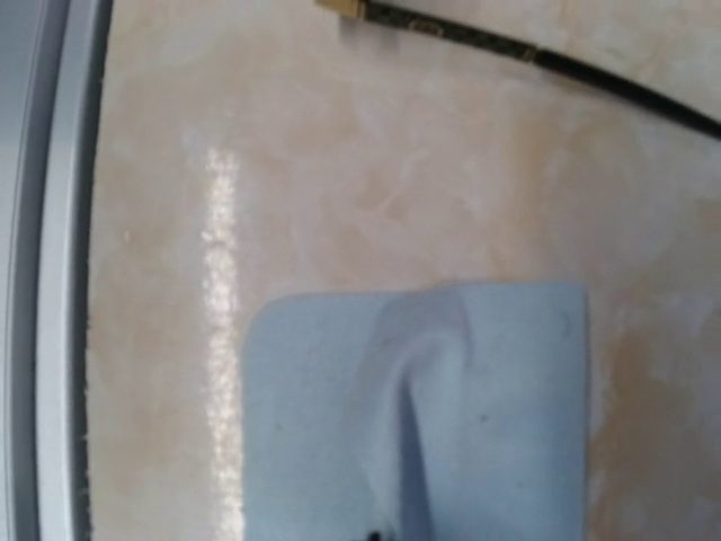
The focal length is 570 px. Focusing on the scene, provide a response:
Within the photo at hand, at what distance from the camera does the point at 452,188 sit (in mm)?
134

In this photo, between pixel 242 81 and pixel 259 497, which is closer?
pixel 259 497

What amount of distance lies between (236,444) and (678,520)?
10.2 centimetres

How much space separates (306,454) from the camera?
12.4cm

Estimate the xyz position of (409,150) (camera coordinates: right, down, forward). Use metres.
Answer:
(0.013, -0.029, 0.137)

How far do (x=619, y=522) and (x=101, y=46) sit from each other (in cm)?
18.2

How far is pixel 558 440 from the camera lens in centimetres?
12.0

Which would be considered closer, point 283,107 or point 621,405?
point 621,405

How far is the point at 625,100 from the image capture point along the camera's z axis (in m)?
0.135

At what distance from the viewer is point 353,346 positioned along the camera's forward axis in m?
0.128

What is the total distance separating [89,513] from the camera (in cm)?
12.5

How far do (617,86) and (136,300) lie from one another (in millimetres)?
132

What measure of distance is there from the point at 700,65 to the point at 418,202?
8.7 cm

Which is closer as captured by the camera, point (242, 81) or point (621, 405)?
point (621, 405)

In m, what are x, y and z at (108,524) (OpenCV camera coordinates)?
(-0.059, 0.060, 0.124)

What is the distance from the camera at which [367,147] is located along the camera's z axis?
0.138 meters

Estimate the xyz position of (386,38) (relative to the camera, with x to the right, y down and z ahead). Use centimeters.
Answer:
(0.8, -6.1, 14.4)

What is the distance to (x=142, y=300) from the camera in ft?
0.442

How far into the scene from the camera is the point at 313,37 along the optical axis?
0.480ft

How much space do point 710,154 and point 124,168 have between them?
15.1 centimetres

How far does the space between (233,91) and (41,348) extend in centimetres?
8.2
